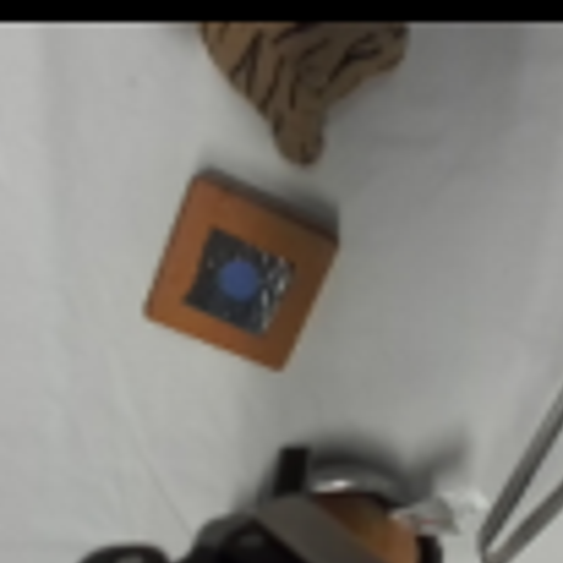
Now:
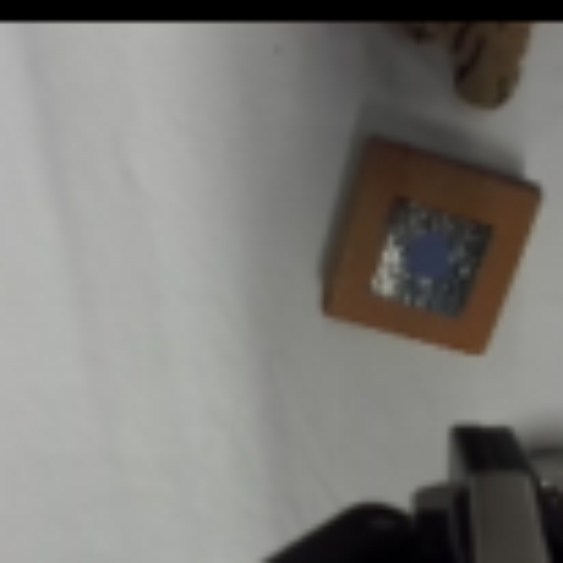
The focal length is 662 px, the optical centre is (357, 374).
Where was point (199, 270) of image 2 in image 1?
[45, 261]
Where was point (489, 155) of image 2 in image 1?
[309, 201]
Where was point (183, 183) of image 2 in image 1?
[36, 182]
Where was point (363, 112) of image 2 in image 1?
[202, 147]
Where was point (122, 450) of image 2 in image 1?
out of view
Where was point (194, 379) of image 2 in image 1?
[32, 356]
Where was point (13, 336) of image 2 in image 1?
out of view
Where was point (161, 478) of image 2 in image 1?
out of view
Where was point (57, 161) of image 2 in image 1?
out of view
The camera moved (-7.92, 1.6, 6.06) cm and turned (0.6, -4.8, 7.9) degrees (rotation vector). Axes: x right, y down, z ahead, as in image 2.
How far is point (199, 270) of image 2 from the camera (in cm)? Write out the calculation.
In image 1: (45, 261)
Lens distortion: small
Without the rotation = (45, 261) rotated by (-0.6, 4.8, -7.9) degrees = (99, 311)
Parallax in x = 99 - 199 = -100 px
Pixels from centre = 99 - 357 = -258 px
Depth = (focal length · move right - pixels from centre · move ahead) / parallax = (662 · (-7.92) - (-258) · 6.06) / (-100) = (-5243.04 - (-1563.48)) / (-100) = -3679.56 / (-100) = 36.8 cm
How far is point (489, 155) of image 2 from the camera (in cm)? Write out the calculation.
In image 1: (309, 201)
Lens distortion: small
Without the rotation = (309, 201) rotated by (-0.6, 4.8, -7.9) degrees = (342, 213)
Parallax in x = 342 - 489 = -147 px
Pixels from centre = 342 - 357 = -15 px
Depth = (focal length · move right - pixels from centre · move ahead) / parallax = (662 · (-7.92) - (-15) · 6.06) / (-147) = (-5243.04 - (-90.9)) / (-147) = -5152.14 / (-147) = 35.0 cm
